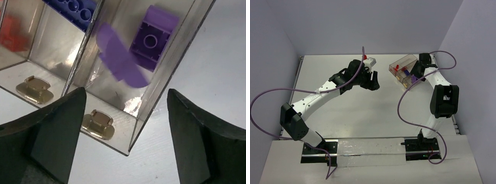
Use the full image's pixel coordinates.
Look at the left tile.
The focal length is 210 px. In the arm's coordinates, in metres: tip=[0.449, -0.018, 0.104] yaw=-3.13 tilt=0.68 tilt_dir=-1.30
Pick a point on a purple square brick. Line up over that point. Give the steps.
Purple square brick: at (153, 37)
Spot straight below the gripper: (138, 76)
Offset right in the image ~ 0.012 m
Offset up in the image ~ 0.036 m
Image right, in the arm's axes = (cos(yaw), sin(yaw)) = (cos(-3.13), sin(-3.13)) = (-1.000, -0.012)
Image up, in the arm's axes = (-sin(yaw), cos(yaw)) = (0.012, -1.000)
Move = offset right * image right + offset up * image up = 0.012 * (-1.000, -0.012) + 0.036 * (0.012, -1.000) = (-0.012, -0.036) m
New position = tip + move = (0.449, -0.018) + (-0.012, -0.036) = (0.437, -0.054) m
Distance to move = sqrt((-0.012)**2 + (-0.036)**2) = 0.038 m
Already lined up (within 0.02 m)? 0.038 >= 0.02, so no
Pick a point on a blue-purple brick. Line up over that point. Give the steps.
Blue-purple brick: at (72, 1)
Spot straight below the gripper: (138, 76)
Offset right in the image ~ -0.076 m
Offset up in the image ~ 0.072 m
Image right, in the arm's axes = (cos(yaw), sin(yaw)) = (cos(-3.13), sin(-3.13)) = (-1.000, -0.012)
Image up, in the arm's axes = (-sin(yaw), cos(yaw)) = (0.012, -1.000)
Move = offset right * image right + offset up * image up = -0.076 * (-1.000, -0.012) + 0.072 * (0.012, -1.000) = (0.077, -0.071) m
New position = tip + move = (0.449, -0.018) + (0.077, -0.071) = (0.526, -0.089) m
Distance to move = sqrt(0.077**2 + (-0.071)**2) = 0.105 m
Already lined up (within 0.02 m)? 0.105 >= 0.02, so no
